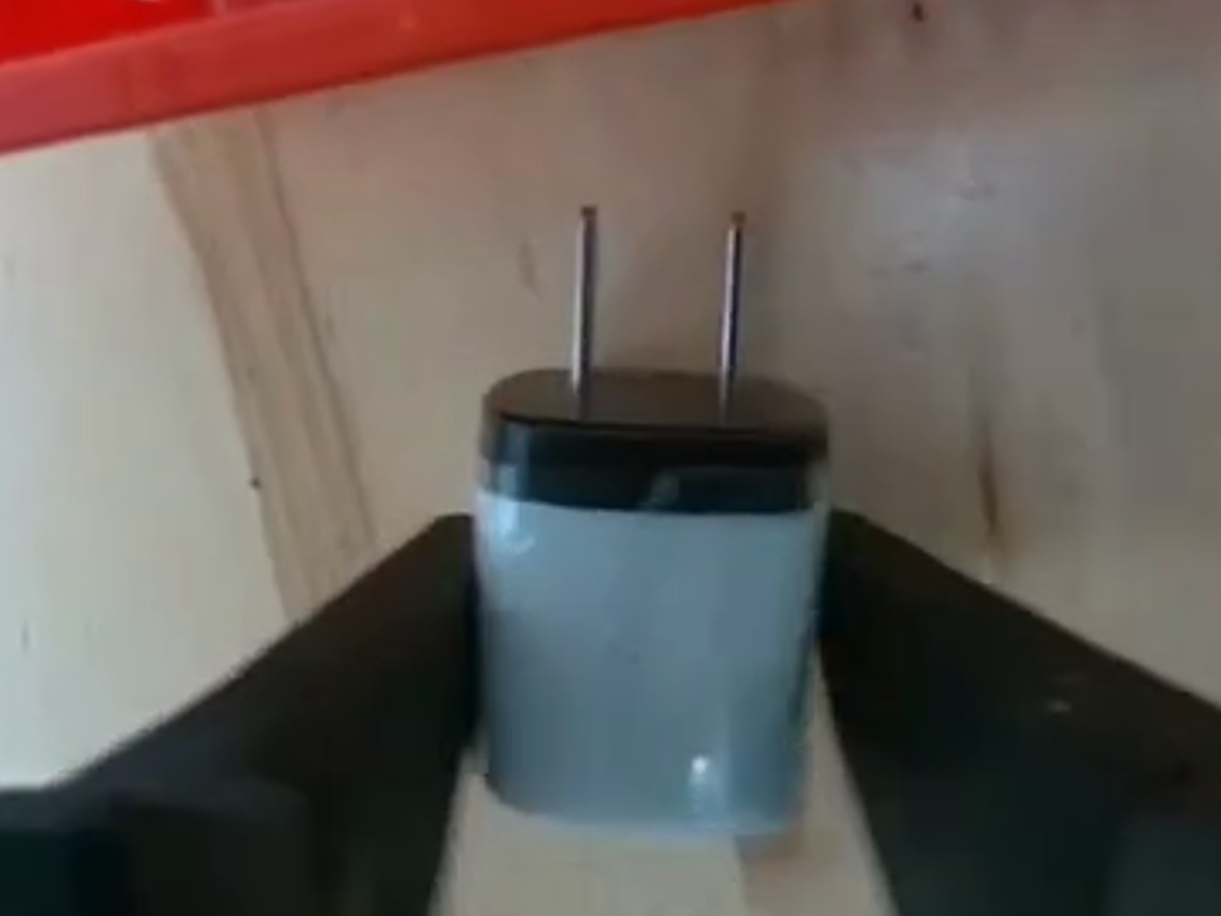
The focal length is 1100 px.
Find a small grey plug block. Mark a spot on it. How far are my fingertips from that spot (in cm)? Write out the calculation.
Where the fingertips would meet: at (654, 555), depth ~ 11.0 cm
Small grey plug block: at (652, 605), depth ~ 8.5 cm
Forward = object depth - fingertip depth = 8.5 - 11.0 = -2.5 cm
Right of the fingertips ~ -0.2 cm
Down from the fingertips ~ 0.0 cm
Distance = sqrt(forward**2 + right**2 + down**2) = sqrt((-2.5)**2 + (-0.2)**2 + 0.0**2) = 2.5 cm
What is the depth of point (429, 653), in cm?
8.1
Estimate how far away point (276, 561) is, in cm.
11.9
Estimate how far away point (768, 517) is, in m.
0.085
